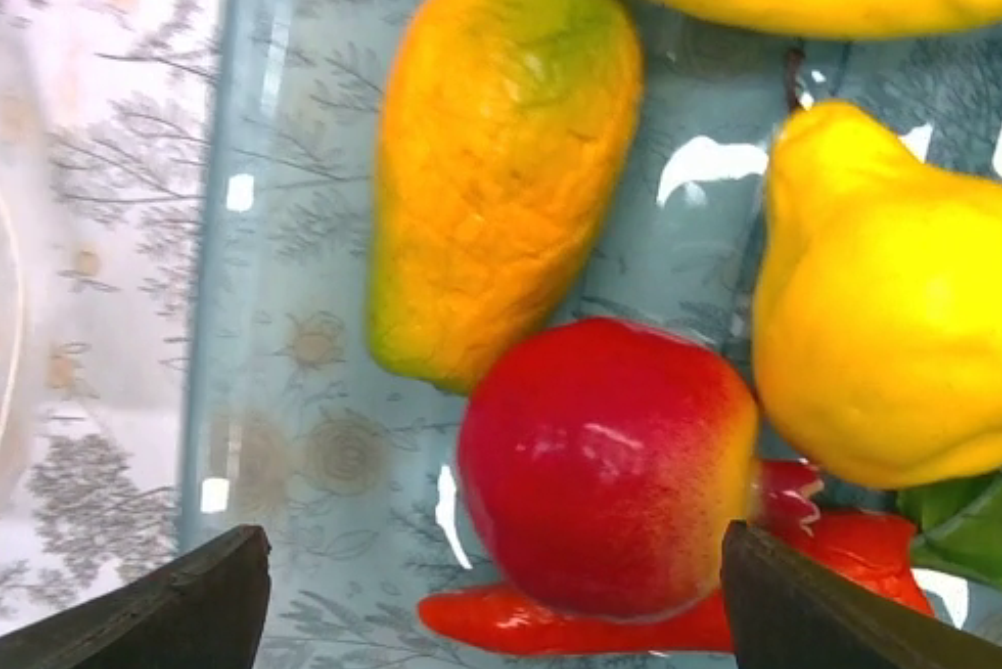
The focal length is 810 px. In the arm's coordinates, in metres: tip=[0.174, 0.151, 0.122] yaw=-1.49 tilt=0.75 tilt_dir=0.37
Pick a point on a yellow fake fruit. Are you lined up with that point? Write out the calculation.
Yellow fake fruit: pixel (935, 309)
Going straight down, the gripper lands at: (529, 510)
Error right in the picture ~ 0.077 m
Error up in the picture ~ 0.043 m
Picture right, in the arm's axes = (cos(yaw), sin(yaw)) = (cos(-1.49), sin(-1.49)) = (0.081, -0.997)
Picture up, in the arm's axes = (-sin(yaw), cos(yaw)) = (0.997, 0.081)
Move = error right * picture right + error up * picture up = 0.077 * (0.081, -0.997) + 0.043 * (0.997, 0.081) = (0.049, -0.073) m
Goal = tip + move = (0.174, 0.151) + (0.049, -0.073) = (0.223, 0.078) m
Length of the move = sqrt(0.049**2 + (-0.073)**2) = 0.088 m
Lined up (within 0.02 m)? 0.088 >= 0.02, so no
